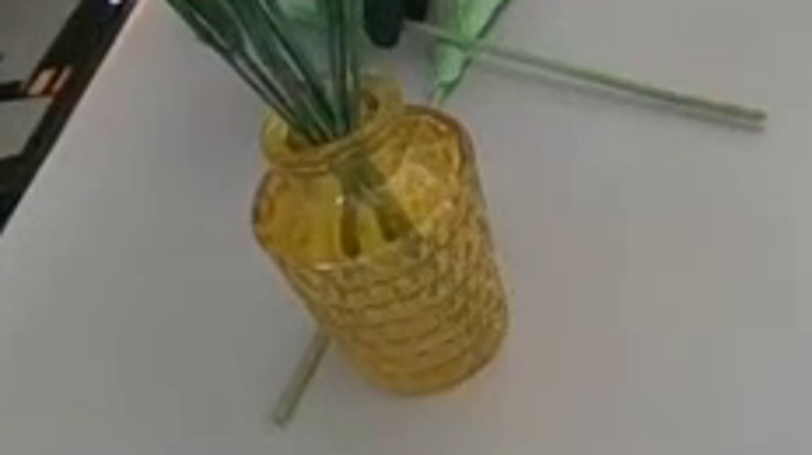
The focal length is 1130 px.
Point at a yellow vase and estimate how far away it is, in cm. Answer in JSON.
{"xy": [369, 201], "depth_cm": 33.7}
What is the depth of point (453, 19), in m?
0.515
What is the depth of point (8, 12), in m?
2.646
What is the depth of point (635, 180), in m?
0.426
